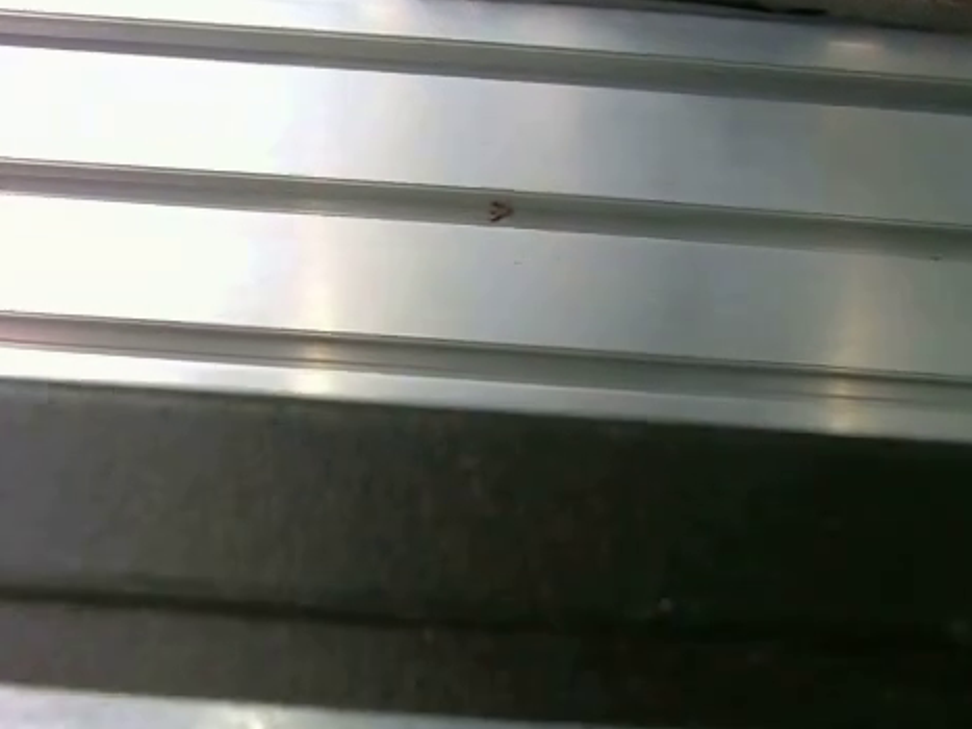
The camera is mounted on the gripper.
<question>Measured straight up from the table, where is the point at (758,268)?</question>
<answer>0.0 in</answer>
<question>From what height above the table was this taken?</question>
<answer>8.1 in</answer>
